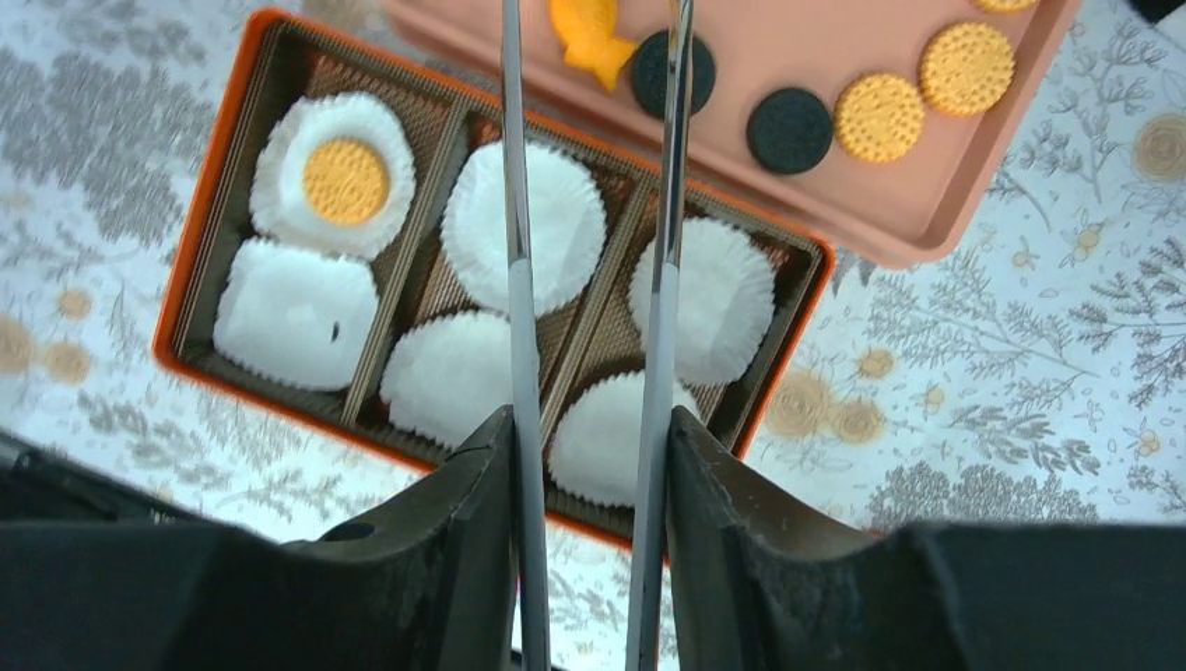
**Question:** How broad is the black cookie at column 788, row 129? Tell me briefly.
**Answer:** The black cookie at column 788, row 129: about 46 mm.

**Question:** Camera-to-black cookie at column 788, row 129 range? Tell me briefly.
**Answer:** Somewhere near 326 mm.

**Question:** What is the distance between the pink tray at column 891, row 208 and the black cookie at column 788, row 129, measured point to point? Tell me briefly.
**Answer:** Close to 79 mm.

